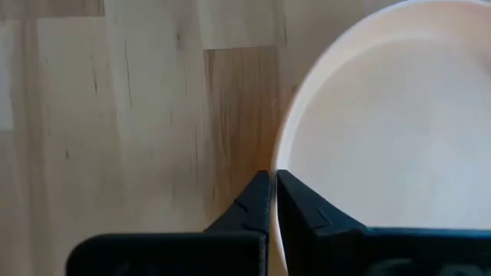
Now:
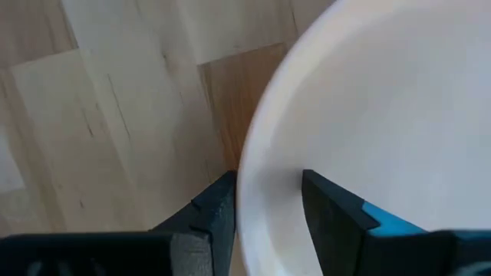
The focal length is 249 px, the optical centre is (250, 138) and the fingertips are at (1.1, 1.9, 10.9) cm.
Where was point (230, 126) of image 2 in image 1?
[222, 109]
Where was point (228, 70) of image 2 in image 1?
[228, 60]
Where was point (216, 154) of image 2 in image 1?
[205, 128]
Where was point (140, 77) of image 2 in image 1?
[152, 50]
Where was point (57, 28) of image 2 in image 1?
out of view
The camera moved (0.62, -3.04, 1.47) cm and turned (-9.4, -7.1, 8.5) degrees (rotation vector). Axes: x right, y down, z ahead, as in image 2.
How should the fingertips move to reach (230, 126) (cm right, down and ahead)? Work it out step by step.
In image 1: (222, 109)
Lens distortion: small
With the camera's turn undone = (222, 109) rotated by (9.4, 7.1, -8.5) degrees = (245, 69)
Shift in y = 69 - 126 = -57 px
Pixels from centre = 69 - 138 = -69 px
Depth = (focal length * move down - pixels from centre * move ahead) / shift = (249 * (-3.04) - (-69) * 1.47) / (-57) = (-756.96 - (-101.43)) / (-57) = -655.53 / (-57) = 11.5 cm
Right of the camera = (x - centre x) * depth / focal length = (230 - 250) * 11.5 / 249 = -0.9 cm
Down from the camera = (y - centre y) * depth / focal length = (126 - 138) * 11.5 / 249 = -0.6 cm
Offset = (right, down, depth) - fingertips = (-0.9, -0.6, 11.5) - (1.1, 1.9, 10.9) = (-2.0, -2.5, 0.6) cm
Between the fingers? no
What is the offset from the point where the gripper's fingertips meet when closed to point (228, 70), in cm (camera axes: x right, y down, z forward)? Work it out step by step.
In image 1: (228, 60)
Lens distortion: small
With the camera's turn undone = (228, 60) rotated by (9.4, 7.1, -8.5) degrees = (243, 15)
Shift in y = 15 - 70 = -55 px
Pixels from centre = 15 - 138 = -123 px
Depth = (focal length * move down - pixels from centre * move ahead) / shift = (249 * (-3.04) - (-123) * 1.47) / (-55) = (-756.96 - (-180.81)) / (-55) = -576.15 / (-55) = 10.5 cm
Right of the camera = (x - centre x) * depth / focal length = (228 - 250) * 10.5 / 249 = -0.9 cm
Down from the camera = (y - centre y) * depth / focal length = (70 - 138) * 10.5 / 249 = -2.9 cm
Offset = (right, down, depth) - fingertips = (-0.9, -2.9, 10.5) - (1.1, 1.9, 10.9) = (-2.0, -4.8, -0.4) cm
Between the fingers? no
